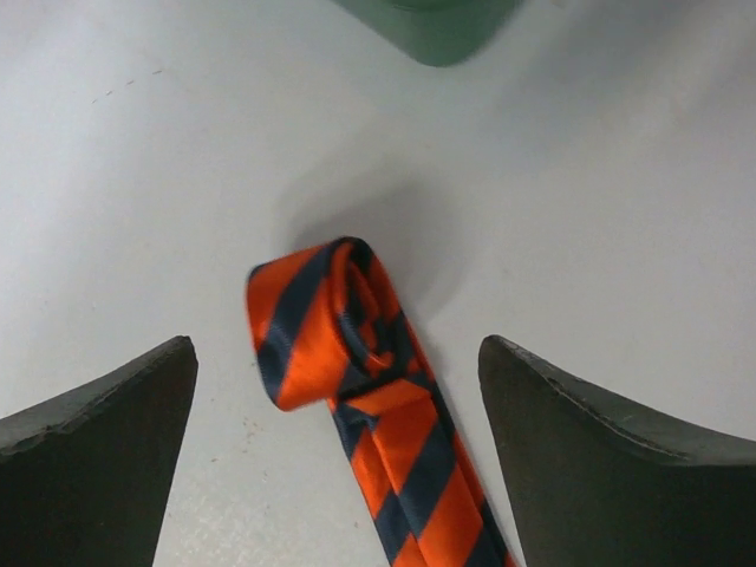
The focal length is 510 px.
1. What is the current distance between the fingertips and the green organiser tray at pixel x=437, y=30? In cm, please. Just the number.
13.5
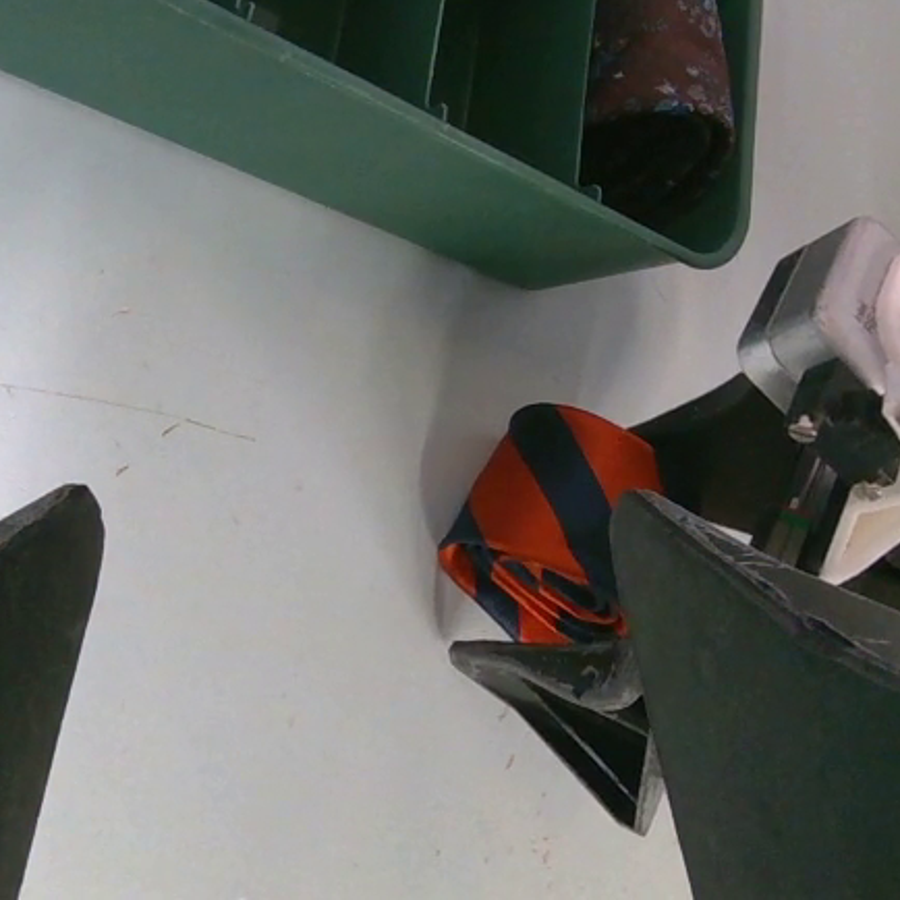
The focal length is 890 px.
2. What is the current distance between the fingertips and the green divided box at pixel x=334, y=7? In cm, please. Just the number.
23.5
